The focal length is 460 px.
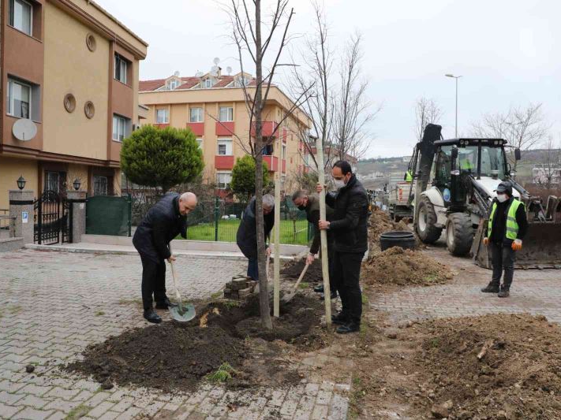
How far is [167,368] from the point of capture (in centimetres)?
392

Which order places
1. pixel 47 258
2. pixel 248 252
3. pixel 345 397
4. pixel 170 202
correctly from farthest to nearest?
pixel 47 258 → pixel 248 252 → pixel 170 202 → pixel 345 397

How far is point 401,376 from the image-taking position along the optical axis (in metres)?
4.12

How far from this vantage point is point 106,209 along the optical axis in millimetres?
13997

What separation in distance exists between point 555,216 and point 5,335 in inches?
438

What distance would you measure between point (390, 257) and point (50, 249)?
29.1ft

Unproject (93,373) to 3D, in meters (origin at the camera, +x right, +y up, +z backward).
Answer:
(-1.58, -1.38, -3.85)

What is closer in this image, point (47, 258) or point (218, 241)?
point (47, 258)

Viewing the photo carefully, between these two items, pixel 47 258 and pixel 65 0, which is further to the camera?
pixel 65 0

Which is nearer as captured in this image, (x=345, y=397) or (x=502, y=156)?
(x=345, y=397)

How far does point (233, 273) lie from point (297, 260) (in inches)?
60.1

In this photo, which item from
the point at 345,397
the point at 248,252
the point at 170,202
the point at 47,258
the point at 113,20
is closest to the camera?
the point at 345,397

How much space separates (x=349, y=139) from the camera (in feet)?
51.2

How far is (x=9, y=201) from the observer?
474 inches

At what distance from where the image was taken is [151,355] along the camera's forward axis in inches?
161

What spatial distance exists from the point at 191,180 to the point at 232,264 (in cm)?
1117

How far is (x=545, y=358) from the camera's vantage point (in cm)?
371

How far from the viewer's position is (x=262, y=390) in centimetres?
365

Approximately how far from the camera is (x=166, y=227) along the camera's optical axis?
563 centimetres

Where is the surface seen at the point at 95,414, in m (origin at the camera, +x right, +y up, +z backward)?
(-1.29, -1.43, -3.20)

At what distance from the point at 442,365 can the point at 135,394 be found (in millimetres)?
2671

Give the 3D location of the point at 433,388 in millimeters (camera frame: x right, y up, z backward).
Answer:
(1253, -1461, -3803)

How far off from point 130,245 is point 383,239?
292 inches
